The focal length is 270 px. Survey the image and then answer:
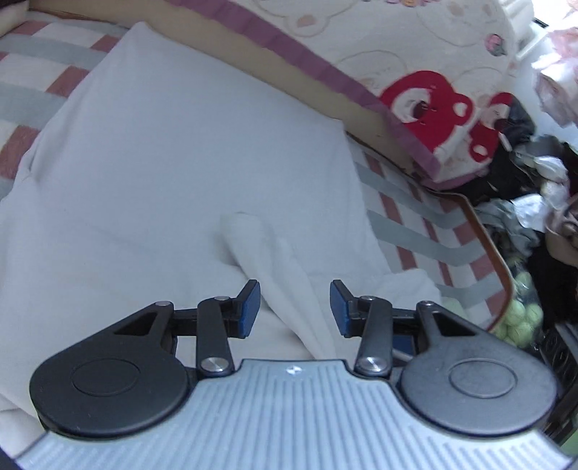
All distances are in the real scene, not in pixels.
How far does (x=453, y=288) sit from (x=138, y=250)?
70.1 cm

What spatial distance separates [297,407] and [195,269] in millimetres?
209

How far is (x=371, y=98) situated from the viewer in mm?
534

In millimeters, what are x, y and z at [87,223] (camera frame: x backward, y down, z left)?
(-189, -1, 178)

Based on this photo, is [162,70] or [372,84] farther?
[372,84]

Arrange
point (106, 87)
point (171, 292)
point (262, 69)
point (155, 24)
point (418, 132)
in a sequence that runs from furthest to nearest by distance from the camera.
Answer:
point (418, 132) → point (262, 69) → point (155, 24) → point (106, 87) → point (171, 292)

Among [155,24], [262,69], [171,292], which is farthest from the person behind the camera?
[262,69]

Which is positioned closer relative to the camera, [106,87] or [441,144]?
[106,87]

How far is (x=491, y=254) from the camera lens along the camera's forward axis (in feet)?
2.10

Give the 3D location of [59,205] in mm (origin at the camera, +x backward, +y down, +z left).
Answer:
(-176, -17, 206)

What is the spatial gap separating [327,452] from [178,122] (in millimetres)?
359

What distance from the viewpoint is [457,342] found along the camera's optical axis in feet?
0.20

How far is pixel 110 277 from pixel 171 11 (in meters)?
0.44

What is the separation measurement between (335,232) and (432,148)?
0.38m

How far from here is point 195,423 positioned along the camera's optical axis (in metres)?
0.04

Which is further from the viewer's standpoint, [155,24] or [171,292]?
[155,24]

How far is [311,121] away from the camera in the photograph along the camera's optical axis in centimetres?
53.3

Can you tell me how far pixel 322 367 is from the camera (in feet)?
0.20

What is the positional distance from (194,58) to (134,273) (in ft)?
1.31

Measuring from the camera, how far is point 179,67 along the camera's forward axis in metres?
0.37

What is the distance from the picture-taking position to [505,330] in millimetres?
555

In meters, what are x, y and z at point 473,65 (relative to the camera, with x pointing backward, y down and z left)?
(-0.440, -0.369, -0.425)

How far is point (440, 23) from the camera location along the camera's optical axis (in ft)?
1.21
